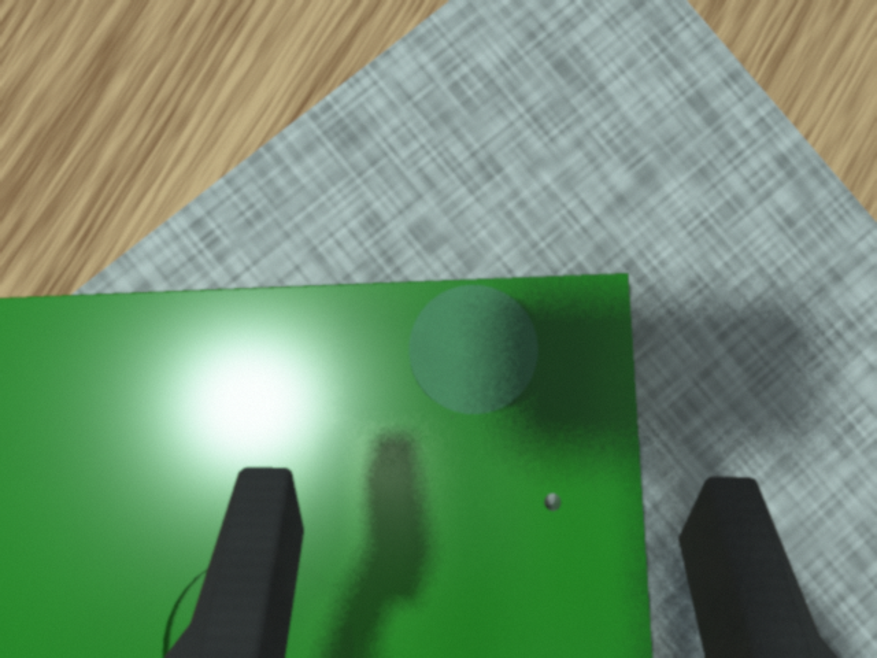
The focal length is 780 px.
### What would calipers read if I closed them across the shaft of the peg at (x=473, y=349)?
0.031 m

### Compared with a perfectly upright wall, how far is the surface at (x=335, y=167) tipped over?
90°

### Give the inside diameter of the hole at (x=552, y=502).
0.005 m

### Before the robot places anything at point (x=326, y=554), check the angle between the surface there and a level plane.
0°

